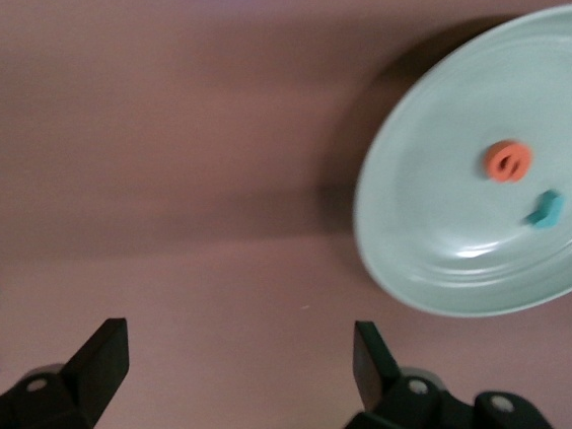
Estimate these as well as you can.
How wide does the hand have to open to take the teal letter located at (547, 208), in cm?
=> 1.7
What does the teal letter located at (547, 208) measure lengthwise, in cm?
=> 2.6
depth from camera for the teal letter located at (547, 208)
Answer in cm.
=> 25.3
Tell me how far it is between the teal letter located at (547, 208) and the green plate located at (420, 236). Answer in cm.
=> 8.3
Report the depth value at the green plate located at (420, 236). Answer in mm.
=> 260
